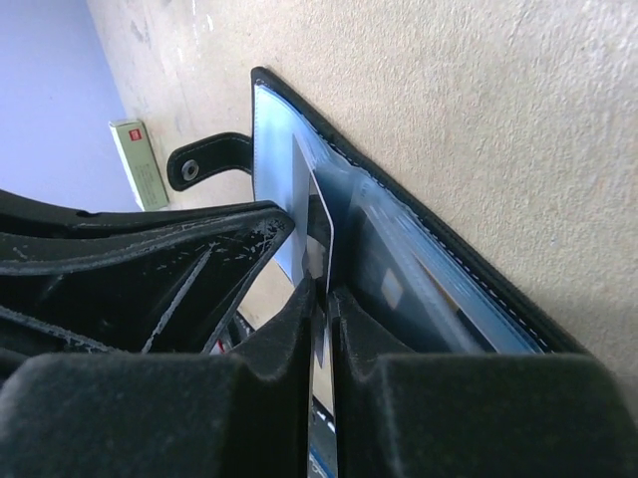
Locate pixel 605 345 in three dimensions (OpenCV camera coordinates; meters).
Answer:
(0.056, 0.020, 0.077)

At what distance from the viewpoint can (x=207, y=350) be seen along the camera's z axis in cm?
16.5

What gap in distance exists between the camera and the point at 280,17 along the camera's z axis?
136 millimetres

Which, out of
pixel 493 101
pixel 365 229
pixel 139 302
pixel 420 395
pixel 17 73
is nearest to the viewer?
pixel 420 395

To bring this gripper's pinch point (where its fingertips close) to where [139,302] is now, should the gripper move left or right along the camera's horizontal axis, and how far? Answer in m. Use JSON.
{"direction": "left", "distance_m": 0.069}

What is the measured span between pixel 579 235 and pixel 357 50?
7.4 cm

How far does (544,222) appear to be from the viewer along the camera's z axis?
8.0 cm

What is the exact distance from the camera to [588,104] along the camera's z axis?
0.214 feet

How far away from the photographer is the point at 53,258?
0.126 m

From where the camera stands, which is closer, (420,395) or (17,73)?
(420,395)

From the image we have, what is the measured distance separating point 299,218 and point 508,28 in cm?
10.3

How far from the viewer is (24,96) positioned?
1.812 feet

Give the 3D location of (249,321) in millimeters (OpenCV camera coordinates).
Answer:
(-69, 70, 358)

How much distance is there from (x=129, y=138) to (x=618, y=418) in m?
0.532

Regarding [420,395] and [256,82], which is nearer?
[420,395]

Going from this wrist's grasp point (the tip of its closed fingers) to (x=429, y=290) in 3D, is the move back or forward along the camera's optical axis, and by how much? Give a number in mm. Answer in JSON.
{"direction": "back", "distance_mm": 42}

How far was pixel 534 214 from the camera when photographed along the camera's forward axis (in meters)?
0.081

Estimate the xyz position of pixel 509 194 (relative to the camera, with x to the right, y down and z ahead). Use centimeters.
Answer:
(4.0, -1.1, 8.4)

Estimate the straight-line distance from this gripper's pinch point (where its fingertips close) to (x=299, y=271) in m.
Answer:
0.030

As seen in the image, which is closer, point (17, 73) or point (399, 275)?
point (399, 275)

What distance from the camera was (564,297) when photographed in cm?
8.1

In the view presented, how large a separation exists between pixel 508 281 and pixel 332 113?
77 millimetres

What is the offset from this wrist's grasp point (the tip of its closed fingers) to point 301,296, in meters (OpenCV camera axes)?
(-0.006, 0.000, -0.028)

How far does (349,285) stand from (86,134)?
626 mm

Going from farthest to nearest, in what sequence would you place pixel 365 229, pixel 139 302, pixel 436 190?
pixel 139 302 → pixel 365 229 → pixel 436 190

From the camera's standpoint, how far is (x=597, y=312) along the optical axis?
77mm

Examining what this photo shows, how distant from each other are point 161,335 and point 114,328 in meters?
0.018
